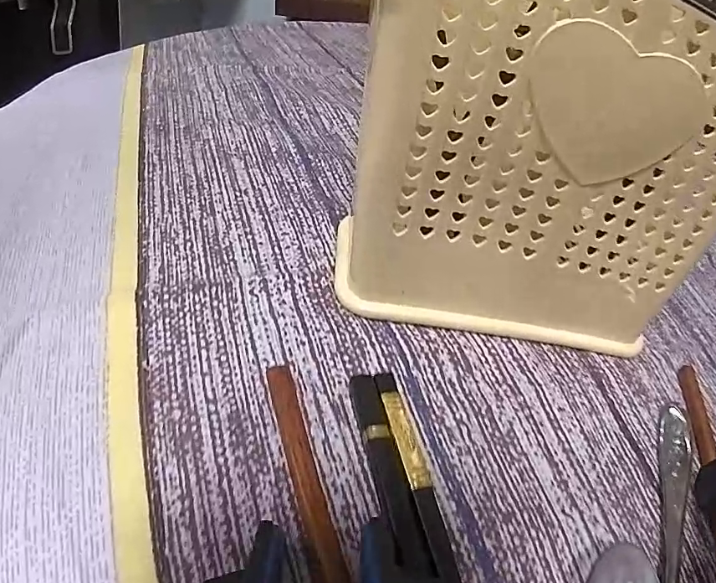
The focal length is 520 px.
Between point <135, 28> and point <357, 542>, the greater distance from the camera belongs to point <135, 28>.
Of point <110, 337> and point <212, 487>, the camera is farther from point <110, 337>.
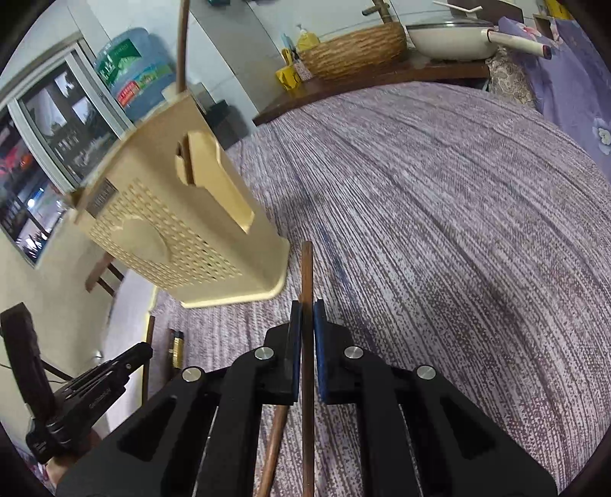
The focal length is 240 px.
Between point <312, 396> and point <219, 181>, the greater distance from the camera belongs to point <219, 181>.
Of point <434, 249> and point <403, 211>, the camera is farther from point <403, 211>.
